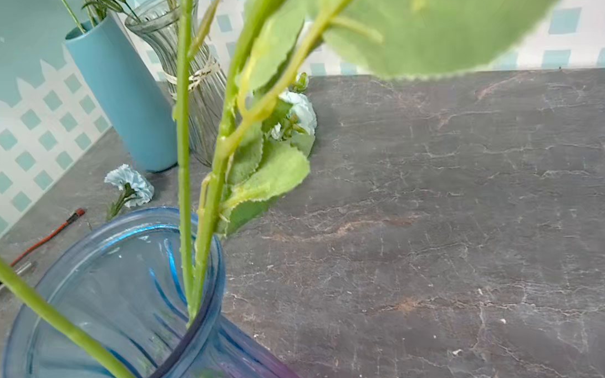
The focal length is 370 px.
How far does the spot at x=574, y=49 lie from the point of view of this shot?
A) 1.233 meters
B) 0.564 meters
B
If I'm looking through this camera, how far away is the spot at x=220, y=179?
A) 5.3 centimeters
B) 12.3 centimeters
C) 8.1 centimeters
B
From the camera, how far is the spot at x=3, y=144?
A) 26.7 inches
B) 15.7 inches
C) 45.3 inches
A
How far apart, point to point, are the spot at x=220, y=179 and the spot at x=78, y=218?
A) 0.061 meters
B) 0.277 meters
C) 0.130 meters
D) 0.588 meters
D
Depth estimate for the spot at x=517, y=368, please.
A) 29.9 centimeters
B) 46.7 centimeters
A
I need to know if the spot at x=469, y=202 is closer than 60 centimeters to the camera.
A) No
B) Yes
B
